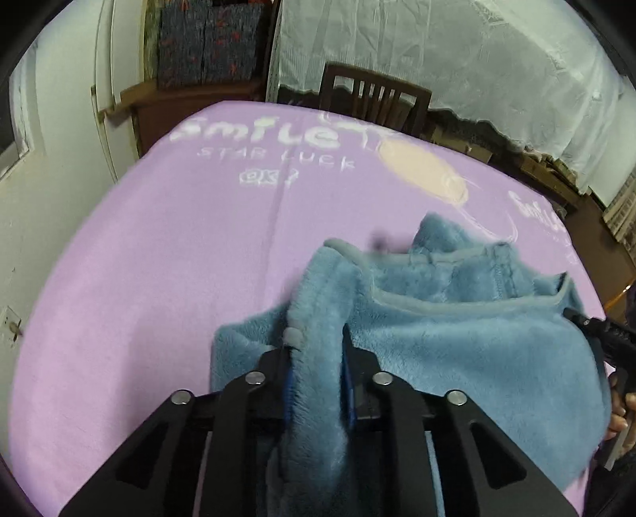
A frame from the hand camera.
[INFO] front-most of the spot at [269, 118], the spot at [298, 199]: the spot at [298, 199]
[INFO] lens-to-spot at [351, 236] distance: 7.8 in
[INFO] the spot at [460, 321] depth (from camera): 4.8 in
[INFO] est. distance the spot at [258, 221] to the spot at [269, 118]: 9.3 in
